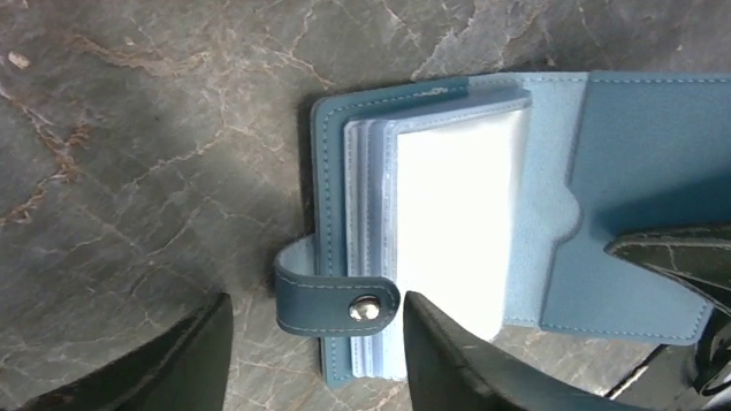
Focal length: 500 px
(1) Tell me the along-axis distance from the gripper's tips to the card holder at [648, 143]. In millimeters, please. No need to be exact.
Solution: Approximately 47 millimetres.
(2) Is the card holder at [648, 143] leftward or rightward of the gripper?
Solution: Right.
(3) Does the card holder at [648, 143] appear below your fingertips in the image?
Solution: No.
